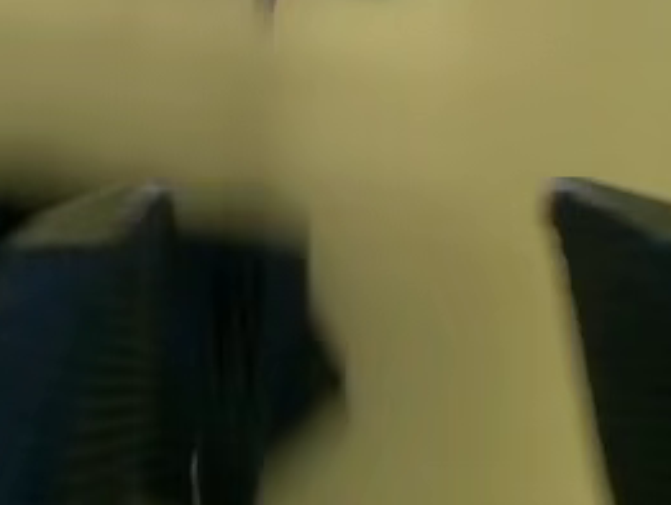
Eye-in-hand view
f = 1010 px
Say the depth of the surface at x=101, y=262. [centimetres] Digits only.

7.3

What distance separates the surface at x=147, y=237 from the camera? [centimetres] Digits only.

8.5

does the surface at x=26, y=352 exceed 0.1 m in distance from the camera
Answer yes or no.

no

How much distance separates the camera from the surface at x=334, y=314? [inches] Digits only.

6.6

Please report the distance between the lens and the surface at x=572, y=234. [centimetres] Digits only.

10.1

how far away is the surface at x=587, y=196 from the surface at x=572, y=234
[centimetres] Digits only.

0.4

